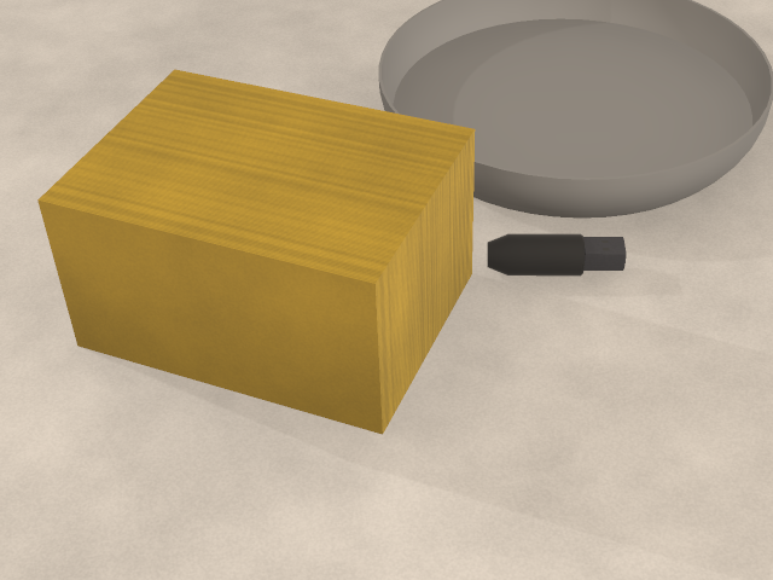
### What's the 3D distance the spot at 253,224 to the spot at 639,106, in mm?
175

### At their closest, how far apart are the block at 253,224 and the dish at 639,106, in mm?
26

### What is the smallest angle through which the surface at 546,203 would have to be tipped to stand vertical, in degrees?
22

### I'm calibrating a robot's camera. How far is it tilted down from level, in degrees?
41

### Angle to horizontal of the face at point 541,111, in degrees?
0

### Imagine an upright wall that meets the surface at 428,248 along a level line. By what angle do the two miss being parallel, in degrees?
0

